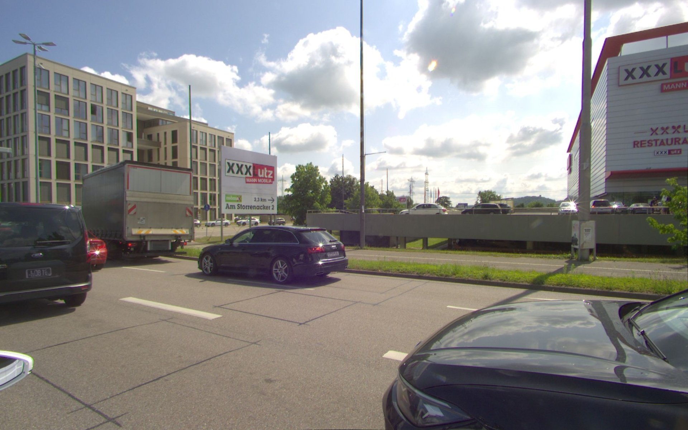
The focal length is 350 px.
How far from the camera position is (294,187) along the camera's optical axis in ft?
124

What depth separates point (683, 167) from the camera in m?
53.6

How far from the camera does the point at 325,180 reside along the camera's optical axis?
39.1 meters

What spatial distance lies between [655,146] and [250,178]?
2511 inches

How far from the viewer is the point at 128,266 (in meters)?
12.7

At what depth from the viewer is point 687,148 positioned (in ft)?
175

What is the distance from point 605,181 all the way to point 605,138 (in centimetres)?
695

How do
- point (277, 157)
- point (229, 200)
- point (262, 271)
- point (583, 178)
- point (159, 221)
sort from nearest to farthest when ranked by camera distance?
point (262, 271), point (583, 178), point (159, 221), point (229, 200), point (277, 157)

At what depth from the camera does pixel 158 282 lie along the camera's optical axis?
908cm

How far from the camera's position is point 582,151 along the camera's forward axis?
37.7 feet

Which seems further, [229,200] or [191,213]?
[229,200]

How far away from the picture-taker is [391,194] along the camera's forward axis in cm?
6136

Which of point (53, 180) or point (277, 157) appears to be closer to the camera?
point (277, 157)

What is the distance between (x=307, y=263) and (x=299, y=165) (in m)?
30.8

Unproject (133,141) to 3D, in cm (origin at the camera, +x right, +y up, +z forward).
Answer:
(-4213, 1543, 7026)

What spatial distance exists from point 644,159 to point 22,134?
100 m

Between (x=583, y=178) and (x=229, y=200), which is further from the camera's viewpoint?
(x=229, y=200)

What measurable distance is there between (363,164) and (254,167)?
11060 mm

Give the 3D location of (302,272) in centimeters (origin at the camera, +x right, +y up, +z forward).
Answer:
(-100, -119, 852)

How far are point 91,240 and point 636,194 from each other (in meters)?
72.4

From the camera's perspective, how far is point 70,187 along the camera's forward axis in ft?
198

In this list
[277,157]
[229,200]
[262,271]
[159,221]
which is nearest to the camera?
[262,271]

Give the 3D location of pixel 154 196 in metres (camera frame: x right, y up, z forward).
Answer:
(-7.36, 0.94, 13.64)
